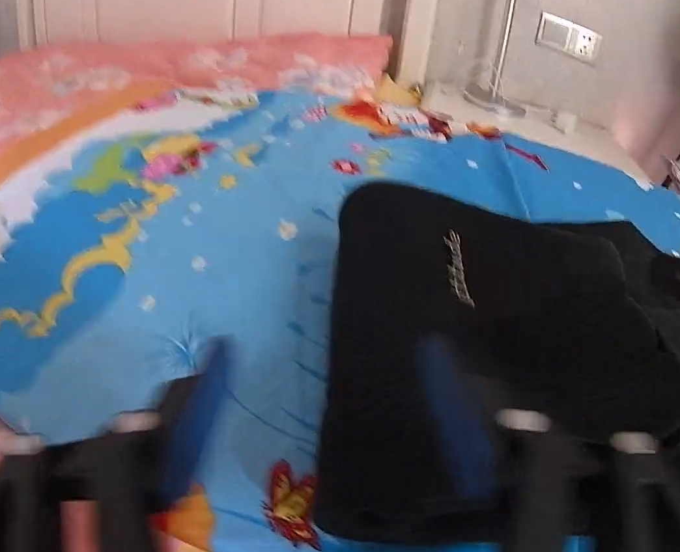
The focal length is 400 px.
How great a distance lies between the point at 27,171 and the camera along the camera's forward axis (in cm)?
35.0

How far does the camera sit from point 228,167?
407 millimetres

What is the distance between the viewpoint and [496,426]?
0.08 meters

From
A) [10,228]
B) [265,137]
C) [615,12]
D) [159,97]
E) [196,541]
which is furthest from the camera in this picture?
[615,12]

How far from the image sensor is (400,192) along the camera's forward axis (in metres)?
0.27

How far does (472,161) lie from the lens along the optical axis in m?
0.46

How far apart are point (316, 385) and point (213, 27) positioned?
1.06 meters

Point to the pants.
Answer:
(462, 312)

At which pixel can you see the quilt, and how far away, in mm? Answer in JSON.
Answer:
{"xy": [174, 271], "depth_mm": 278}

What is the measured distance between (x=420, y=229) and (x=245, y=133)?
333 millimetres

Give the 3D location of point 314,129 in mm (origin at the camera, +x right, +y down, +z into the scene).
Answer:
(-33, -191, 499)

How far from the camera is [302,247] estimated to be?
0.31m

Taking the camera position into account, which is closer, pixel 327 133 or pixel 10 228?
pixel 10 228

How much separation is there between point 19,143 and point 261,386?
53.5cm

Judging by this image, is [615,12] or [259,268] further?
[615,12]

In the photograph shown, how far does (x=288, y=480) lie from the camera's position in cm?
17.7

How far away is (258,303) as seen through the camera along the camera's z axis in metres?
0.26

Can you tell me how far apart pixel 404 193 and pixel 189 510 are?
0.761 feet

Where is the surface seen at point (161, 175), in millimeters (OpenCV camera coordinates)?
(-190, -105, 388)
